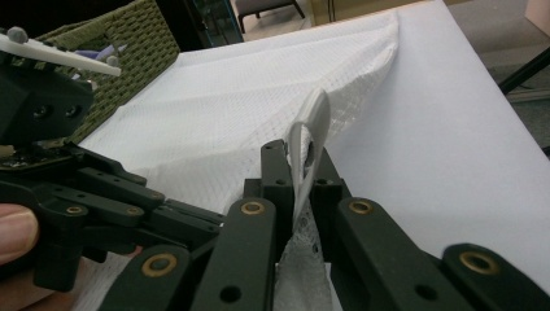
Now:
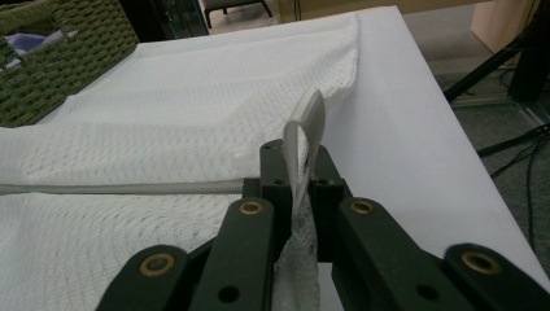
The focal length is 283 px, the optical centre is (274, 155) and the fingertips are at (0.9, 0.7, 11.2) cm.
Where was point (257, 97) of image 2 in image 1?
[293, 102]
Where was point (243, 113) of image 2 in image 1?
[279, 118]
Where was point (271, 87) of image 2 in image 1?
[307, 91]
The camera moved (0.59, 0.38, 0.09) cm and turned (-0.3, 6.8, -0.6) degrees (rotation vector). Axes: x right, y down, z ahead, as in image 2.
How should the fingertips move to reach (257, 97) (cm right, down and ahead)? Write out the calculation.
Same point in image 1: (293, 102)
Lens distortion: small
With the camera's turn undone = (293, 102) rotated by (0.3, -6.8, 0.6) degrees = (260, 101)
Shift in y = 101 - 97 = 4 px, too small to triangulate
Depth by eye ~ 26.1 cm
Right of the camera = (x - centre x) * depth / focal length = (257 - 274) * 26.1 / 283 = -1.6 cm
Down from the camera = (y - centre y) * depth / focal length = (97 - 155) * 26.1 / 283 = -5.3 cm
From the fingertips = (right, down, depth) - fingertips = (-1.6, -5.3, 26.1) - (0.9, 0.7, 11.2) = (-2.5, -6.0, 14.9) cm
Would the fingertips close on that exact spot? no
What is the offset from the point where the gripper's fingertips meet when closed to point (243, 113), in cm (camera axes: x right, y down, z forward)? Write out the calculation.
Same point in image 1: (279, 118)
Lens distortion: small
With the camera's turn undone = (279, 118) rotated by (0.3, -6.8, 0.6) degrees = (246, 116)
Shift in x = 246 - 243 = 3 px, too small to triangulate
Depth by eye ~ 24.3 cm
Right of the camera = (x - centre x) * depth / focal length = (243 - 274) * 24.3 / 283 = -2.7 cm
Down from the camera = (y - centre y) * depth / focal length = (113 - 155) * 24.3 / 283 = -3.6 cm
From the fingertips = (right, down, depth) - fingertips = (-2.7, -3.6, 24.3) - (0.9, 0.7, 11.2) = (-3.6, -4.3, 13.1) cm
Would the fingertips close on that exact spot? no
